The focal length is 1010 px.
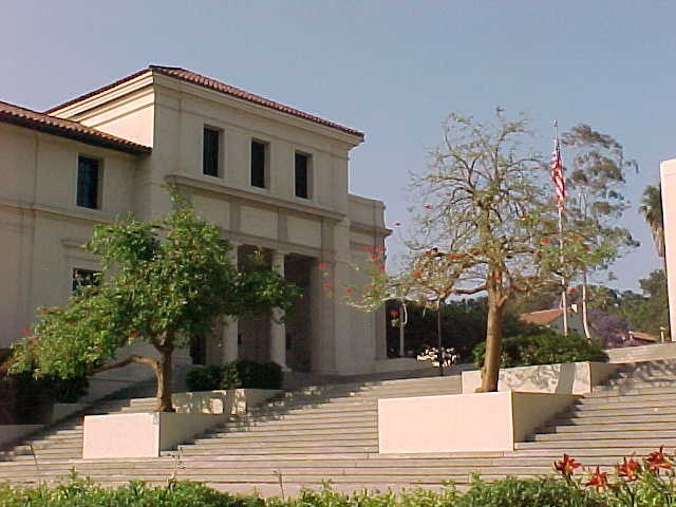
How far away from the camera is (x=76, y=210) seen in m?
29.6

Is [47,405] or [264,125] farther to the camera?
[264,125]

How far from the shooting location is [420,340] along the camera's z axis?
1709 inches

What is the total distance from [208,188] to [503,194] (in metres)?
14.1

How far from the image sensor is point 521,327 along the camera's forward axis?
45094mm

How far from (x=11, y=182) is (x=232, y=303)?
943 cm

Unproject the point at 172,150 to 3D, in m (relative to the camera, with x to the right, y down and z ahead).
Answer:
(-5.11, -3.19, 31.33)

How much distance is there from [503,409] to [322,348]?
58.8 ft

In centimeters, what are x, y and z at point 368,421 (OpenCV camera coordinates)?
(62, 346, 2080)

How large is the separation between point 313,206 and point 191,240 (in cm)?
1244

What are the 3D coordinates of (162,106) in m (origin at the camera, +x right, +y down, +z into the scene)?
(-5.40, -4.52, 31.08)

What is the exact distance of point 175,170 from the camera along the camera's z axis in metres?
31.2

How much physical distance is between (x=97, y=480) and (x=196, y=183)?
13423mm

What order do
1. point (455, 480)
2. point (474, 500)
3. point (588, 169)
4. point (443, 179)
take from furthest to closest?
point (588, 169) → point (443, 179) → point (455, 480) → point (474, 500)

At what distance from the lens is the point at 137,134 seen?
31.5 meters

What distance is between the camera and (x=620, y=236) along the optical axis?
61.9 feet

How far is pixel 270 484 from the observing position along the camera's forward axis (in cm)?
1711

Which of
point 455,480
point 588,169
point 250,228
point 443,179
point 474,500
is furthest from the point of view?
point 588,169

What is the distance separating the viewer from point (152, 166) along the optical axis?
30781mm

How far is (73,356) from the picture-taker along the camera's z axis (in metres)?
22.0

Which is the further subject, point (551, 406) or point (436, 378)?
point (436, 378)

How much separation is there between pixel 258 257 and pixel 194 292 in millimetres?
2630

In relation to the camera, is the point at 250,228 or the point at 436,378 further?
the point at 250,228
